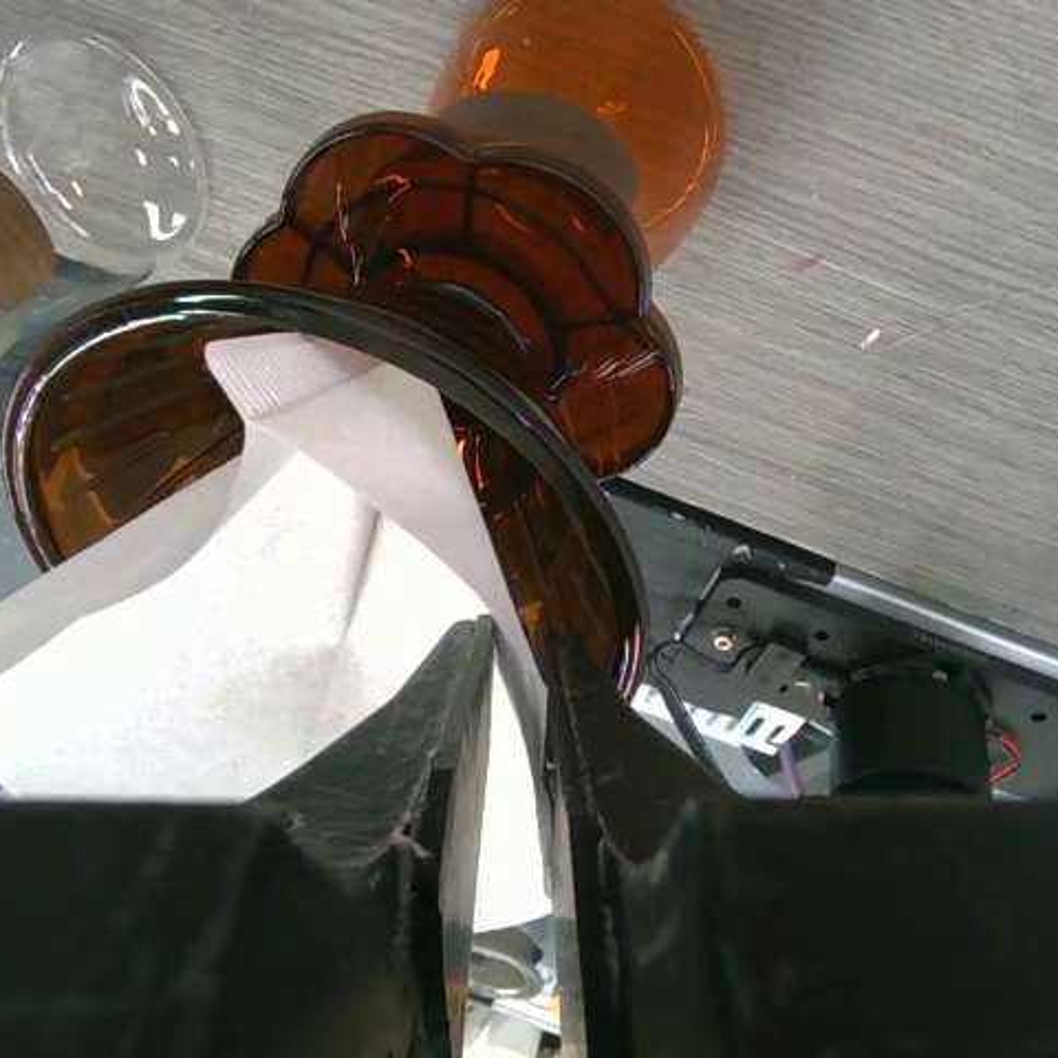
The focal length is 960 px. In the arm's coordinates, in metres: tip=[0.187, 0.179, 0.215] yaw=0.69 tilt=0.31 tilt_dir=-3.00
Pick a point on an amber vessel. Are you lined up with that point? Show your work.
Amber vessel: pixel (640, 87)
Spot straight below the gripper: (608, 398)
Gap right in the image ≈ -0.019 m, ignoring height (the point only appears right of the landing spot because of the viewpoint)
Gap up in the image ≈ 0.026 m
Image right, in the arm's axes = (cos(yaw), sin(yaw)) = (cos(0.69), sin(0.69)) = (0.771, 0.637)
Image up, in the arm's axes = (-sin(yaw), cos(yaw)) = (-0.637, 0.771)
Move = gap right × image right + gap up × image up = -0.019 × (0.771, 0.637) + 0.026 × (-0.637, 0.771) = (-0.031, 0.008) m
Goal = tip + move = (0.187, 0.179) + (-0.031, 0.008) = (0.156, 0.187) m
Distance to move = √((-0.031)² + 0.008²) = 0.032 m
Lined up (within 0.02 m)? 0.032 ≥ 0.02, so no
